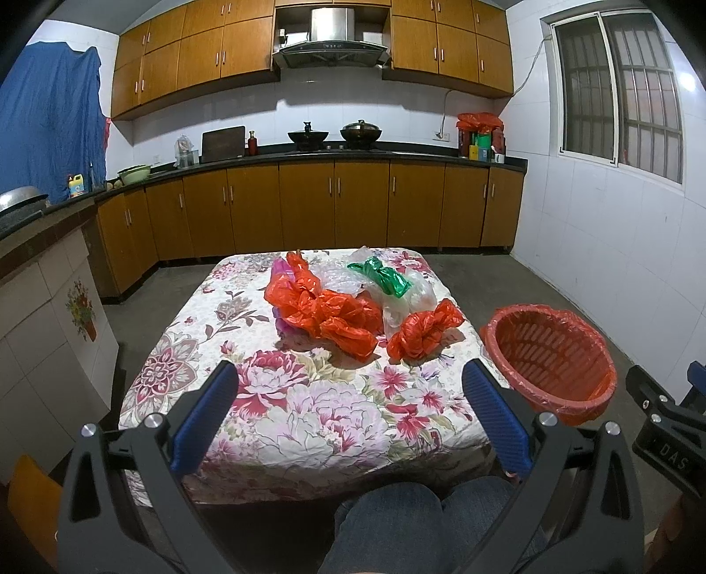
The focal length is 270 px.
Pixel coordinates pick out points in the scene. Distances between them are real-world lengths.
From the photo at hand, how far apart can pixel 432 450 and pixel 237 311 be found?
0.41 m

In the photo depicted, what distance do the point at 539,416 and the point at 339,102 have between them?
247.4 cm

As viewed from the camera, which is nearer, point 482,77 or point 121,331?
point 121,331

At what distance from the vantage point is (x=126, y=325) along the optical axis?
1202mm

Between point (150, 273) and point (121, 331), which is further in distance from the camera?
point (150, 273)

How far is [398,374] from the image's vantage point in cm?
34.9

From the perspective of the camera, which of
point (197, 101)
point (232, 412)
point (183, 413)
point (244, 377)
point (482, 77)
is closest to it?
point (183, 413)

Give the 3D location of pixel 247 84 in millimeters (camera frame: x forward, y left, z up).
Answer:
(1710, 890, 1745)

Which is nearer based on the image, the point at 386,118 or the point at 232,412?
the point at 232,412

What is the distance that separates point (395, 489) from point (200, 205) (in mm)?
2039

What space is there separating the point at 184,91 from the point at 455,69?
2.20 meters

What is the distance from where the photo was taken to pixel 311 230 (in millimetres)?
1893

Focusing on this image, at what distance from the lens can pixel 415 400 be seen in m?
0.31

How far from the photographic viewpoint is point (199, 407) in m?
0.08

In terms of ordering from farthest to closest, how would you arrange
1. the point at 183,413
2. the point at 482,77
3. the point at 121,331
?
the point at 482,77 > the point at 121,331 > the point at 183,413

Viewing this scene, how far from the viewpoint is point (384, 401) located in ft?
1.01

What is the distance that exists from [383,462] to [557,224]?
200.9 centimetres

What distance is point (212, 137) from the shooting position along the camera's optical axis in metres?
1.90

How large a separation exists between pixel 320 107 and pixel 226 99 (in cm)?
86.6

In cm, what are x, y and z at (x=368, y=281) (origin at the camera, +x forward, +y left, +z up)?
(42.6, -2.7, 1.2)

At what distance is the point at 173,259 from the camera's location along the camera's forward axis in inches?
75.44

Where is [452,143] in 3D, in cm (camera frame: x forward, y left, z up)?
(214.3, -94.3, 134.6)

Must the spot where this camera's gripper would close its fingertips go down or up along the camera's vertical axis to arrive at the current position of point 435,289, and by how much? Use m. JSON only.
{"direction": "up", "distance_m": 0.033}

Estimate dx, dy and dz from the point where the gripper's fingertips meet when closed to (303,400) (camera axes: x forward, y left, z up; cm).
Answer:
(18.0, 5.8, -10.2)

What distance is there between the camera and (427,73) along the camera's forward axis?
1565 mm

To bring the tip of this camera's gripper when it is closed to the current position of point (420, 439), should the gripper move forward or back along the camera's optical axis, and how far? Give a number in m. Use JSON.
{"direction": "forward", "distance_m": 0.130}

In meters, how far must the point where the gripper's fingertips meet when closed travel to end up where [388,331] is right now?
0.28
